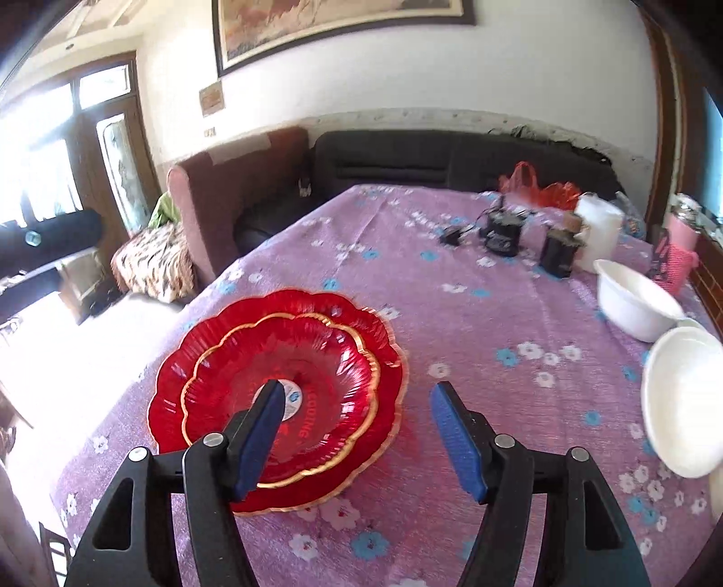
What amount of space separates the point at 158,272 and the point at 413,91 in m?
1.939

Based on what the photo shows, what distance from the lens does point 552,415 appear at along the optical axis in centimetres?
17.5

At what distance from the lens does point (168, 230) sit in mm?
1847

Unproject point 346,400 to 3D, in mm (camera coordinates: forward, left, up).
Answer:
(194, 8, -64)

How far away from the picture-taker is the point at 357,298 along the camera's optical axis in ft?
1.030

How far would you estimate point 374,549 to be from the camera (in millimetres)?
124

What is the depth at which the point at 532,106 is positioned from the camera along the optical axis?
0.991 m

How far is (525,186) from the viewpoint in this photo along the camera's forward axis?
843mm

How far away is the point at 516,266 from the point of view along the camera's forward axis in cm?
34.0

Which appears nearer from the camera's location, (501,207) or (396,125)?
(501,207)

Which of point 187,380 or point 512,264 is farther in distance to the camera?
point 512,264

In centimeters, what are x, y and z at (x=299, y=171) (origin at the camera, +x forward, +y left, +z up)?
(157.4, 36.2, 88.8)

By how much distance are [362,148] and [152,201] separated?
258.4 centimetres

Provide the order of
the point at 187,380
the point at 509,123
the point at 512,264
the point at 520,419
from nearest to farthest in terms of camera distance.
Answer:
the point at 520,419 → the point at 187,380 → the point at 512,264 → the point at 509,123

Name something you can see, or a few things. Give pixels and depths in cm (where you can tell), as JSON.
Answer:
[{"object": "red plastic bag", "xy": [556, 196], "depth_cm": 84.9}, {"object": "white cup", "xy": [598, 226]}, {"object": "white bowl", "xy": [637, 306]}, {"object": "white plate", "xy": [682, 402]}, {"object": "larger scalloped red glass plate", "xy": [388, 343]}]

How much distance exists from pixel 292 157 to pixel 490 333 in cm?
167.0

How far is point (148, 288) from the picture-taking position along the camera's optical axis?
1661 mm

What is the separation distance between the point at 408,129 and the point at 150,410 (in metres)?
1.643
